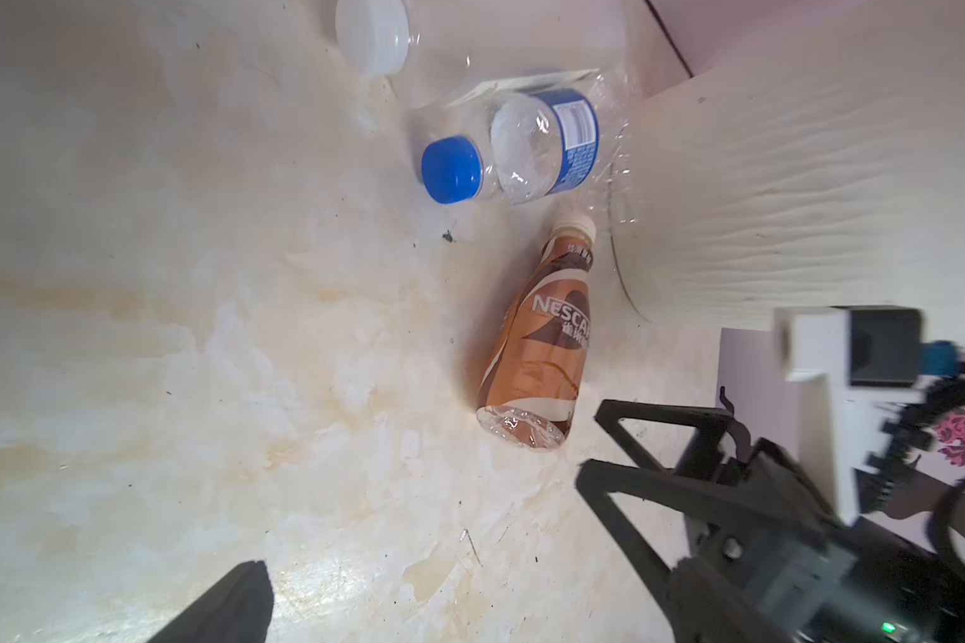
1. If you nudge a selection box from the blue label at (570, 105) to the white cap at (369, 16) on this image using arrow keys, do you press right or left?
Options: left | right
left
2. Pulled directly away from the camera, would the white cap at (369, 16) lead the way ahead of the blue label at (570, 105)?
Options: no | yes
no
3. Imagine a barrier running down the left edge of the frame. Which would be nearer to it sideways, the white cap at (369, 16) or the blue label at (570, 105)?
Options: the white cap | the blue label
the white cap
